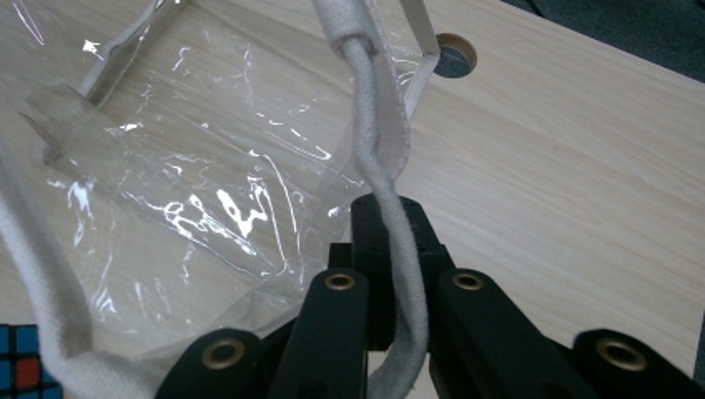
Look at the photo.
- greater camera distance (the spot at (531, 306), the cube at (20, 366)): spot at (531, 306)
- greater camera distance (the spot at (531, 67), the spot at (667, 42)): spot at (667, 42)
- greater camera distance (the spot at (609, 215), the spot at (384, 255)): spot at (609, 215)
- Distance (the spot at (531, 306), the cube at (20, 366)) (inches): 12.7
- distance from camera to the spot at (489, 72) (inches): 12.6
- the spot at (298, 170) range from camera (inches): 11.2
- line length the spot at (384, 255) to the spot at (489, 72) (inches): 11.5
